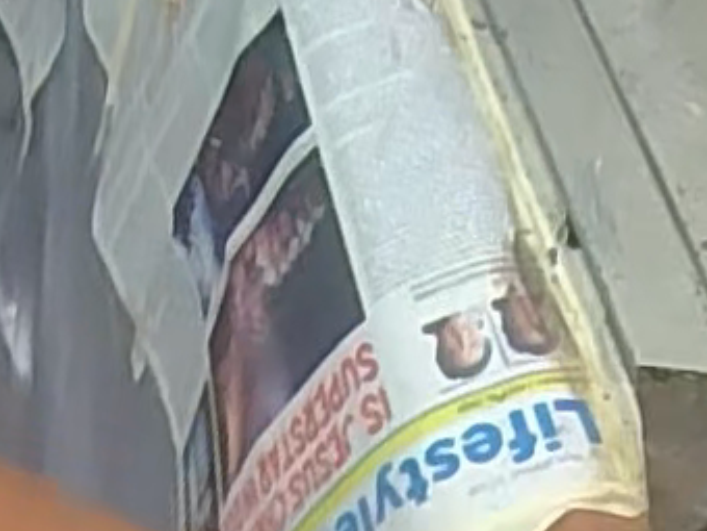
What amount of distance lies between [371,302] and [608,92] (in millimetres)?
137

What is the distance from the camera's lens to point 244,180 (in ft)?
2.09

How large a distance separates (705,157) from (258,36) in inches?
8.83

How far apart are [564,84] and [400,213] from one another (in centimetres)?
9.6

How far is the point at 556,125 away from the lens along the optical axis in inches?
22.29

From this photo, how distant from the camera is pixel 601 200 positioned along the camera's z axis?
541 millimetres

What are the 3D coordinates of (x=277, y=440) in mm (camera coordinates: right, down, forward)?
(-30, 71, 565)

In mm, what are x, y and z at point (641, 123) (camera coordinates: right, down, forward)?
(119, -59, 560)

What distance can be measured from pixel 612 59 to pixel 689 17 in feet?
0.12

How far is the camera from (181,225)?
0.71 m

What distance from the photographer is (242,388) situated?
606mm

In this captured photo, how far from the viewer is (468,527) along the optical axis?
47.2 cm

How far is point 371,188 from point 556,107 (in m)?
0.09

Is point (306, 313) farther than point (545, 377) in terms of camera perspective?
Yes

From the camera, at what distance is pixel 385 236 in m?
0.55

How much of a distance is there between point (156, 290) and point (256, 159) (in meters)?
0.14

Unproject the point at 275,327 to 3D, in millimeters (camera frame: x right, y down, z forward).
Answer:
(-32, 26, 586)

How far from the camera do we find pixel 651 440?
1.093 ft

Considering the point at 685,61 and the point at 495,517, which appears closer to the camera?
the point at 495,517

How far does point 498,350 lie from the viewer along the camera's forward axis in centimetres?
50.6
